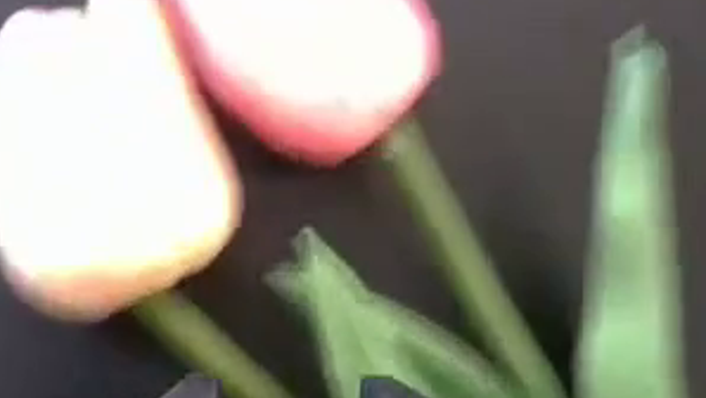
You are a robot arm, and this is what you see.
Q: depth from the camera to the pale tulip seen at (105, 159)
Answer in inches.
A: Approx. 4 in
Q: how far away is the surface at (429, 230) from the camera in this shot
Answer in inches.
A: Approx. 6 in
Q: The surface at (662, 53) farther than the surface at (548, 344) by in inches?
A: Approx. 1 in
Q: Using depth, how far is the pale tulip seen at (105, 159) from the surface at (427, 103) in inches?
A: Approx. 3 in
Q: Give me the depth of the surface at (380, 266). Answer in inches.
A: Approx. 6 in
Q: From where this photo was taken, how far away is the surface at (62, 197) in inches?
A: Approx. 4 in
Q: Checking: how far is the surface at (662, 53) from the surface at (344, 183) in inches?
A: Approx. 3 in
